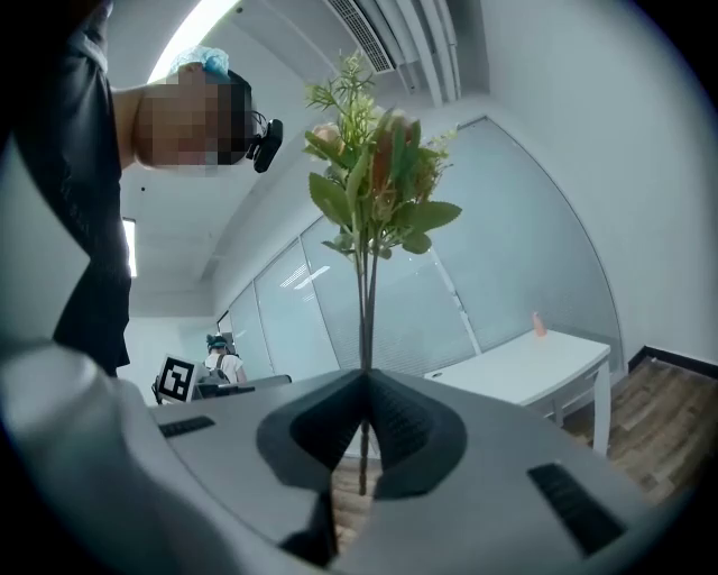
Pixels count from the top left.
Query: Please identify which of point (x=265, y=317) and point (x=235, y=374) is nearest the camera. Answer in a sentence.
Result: Point (x=235, y=374) is closer to the camera.
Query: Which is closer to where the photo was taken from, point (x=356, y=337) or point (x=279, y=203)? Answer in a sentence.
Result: That would be point (x=356, y=337).
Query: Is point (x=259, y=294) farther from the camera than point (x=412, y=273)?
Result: Yes
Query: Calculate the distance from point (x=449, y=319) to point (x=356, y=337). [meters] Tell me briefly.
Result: roughly 0.73 m
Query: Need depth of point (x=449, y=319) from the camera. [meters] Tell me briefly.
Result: Around 1.04 m.
